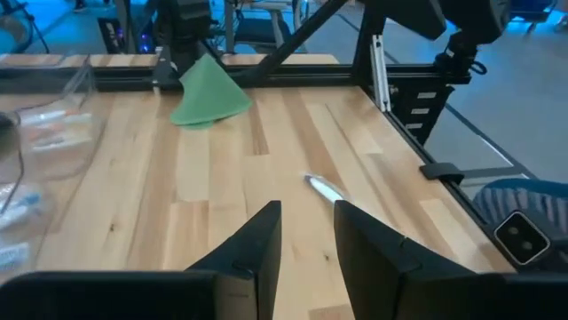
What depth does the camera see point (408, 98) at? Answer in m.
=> 0.665 meters
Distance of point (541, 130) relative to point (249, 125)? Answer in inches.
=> 109.7 inches
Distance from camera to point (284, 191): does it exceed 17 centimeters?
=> yes
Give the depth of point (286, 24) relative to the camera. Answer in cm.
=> 219.9 centimeters
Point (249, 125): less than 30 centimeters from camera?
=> no
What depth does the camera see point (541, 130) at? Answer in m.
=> 2.283 meters
